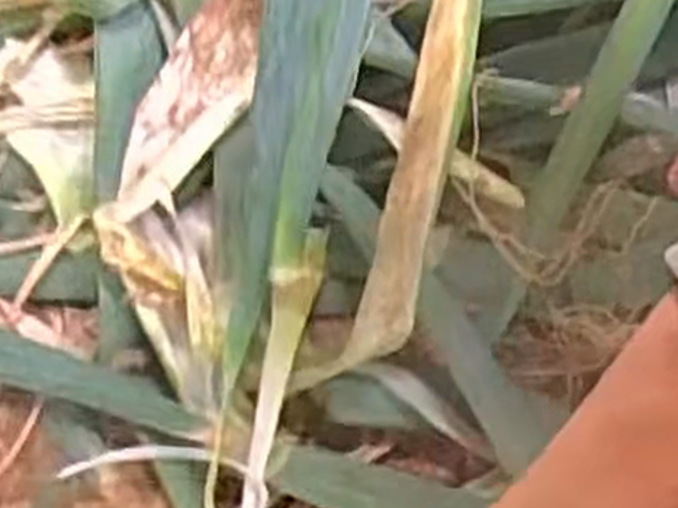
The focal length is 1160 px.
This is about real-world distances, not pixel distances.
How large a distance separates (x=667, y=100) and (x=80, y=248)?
337 millimetres

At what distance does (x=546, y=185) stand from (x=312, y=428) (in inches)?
7.45

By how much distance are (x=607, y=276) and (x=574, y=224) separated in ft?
0.103

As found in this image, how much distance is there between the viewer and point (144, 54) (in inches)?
25.91

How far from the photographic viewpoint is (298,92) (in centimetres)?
62.0

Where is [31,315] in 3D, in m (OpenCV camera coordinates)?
(-0.172, 0.033, 0.678)

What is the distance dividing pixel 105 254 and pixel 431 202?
0.176 metres

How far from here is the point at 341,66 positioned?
24.05 inches

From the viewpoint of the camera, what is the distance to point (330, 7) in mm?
595

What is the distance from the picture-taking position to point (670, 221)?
0.553 meters

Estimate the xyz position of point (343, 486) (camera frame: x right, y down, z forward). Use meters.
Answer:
(0.004, 0.114, 0.595)

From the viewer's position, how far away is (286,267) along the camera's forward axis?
62.2 cm

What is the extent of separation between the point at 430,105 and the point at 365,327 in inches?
4.46

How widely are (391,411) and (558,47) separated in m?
0.206

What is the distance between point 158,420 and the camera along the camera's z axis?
0.621m

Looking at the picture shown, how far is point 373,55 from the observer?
23.82 inches

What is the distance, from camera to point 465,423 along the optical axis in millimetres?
604

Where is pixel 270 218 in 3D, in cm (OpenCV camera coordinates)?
(-3.4, -1.9, 60.0)
